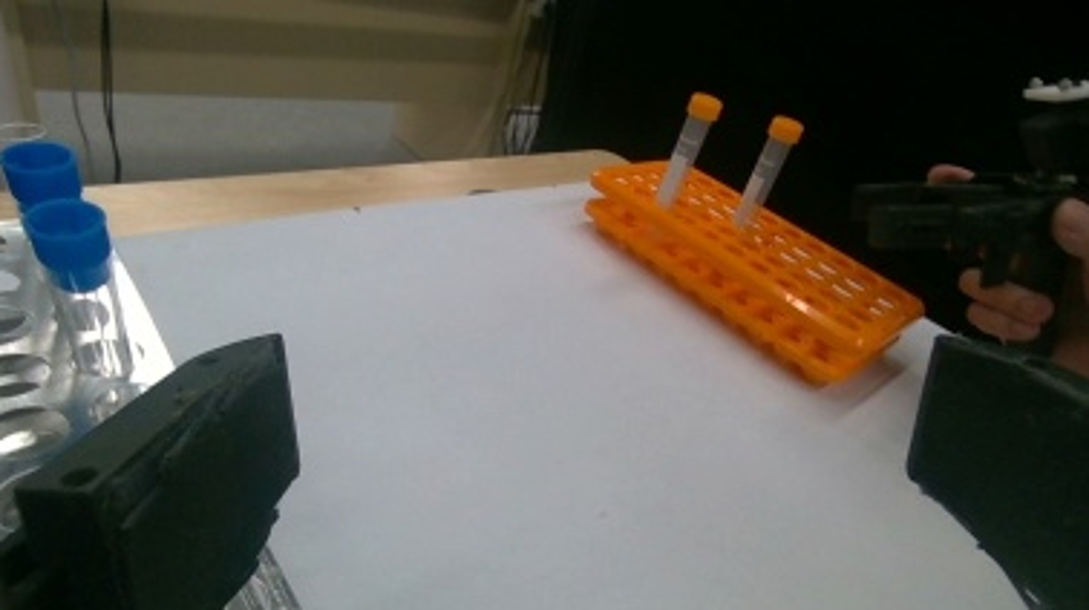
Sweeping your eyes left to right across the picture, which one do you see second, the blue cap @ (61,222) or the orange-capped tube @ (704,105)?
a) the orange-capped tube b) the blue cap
a
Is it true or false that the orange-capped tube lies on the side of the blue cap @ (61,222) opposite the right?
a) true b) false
b
